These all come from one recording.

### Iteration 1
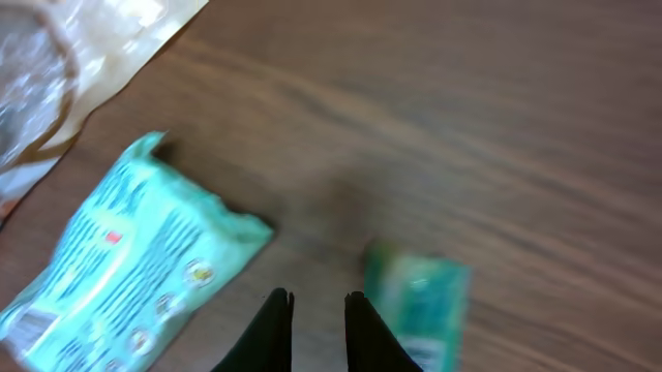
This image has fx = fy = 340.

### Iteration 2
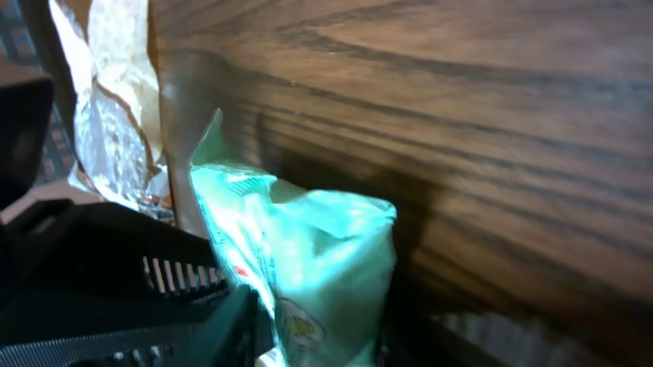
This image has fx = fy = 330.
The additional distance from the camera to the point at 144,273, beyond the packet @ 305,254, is 6.9 centimetres.
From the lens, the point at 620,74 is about 4.3 centimetres away.
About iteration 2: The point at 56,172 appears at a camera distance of 39.5 centimetres.
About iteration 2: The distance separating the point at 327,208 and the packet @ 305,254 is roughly 1.2 centimetres.
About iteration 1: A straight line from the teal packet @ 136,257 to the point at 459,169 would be 15.3 centimetres long.
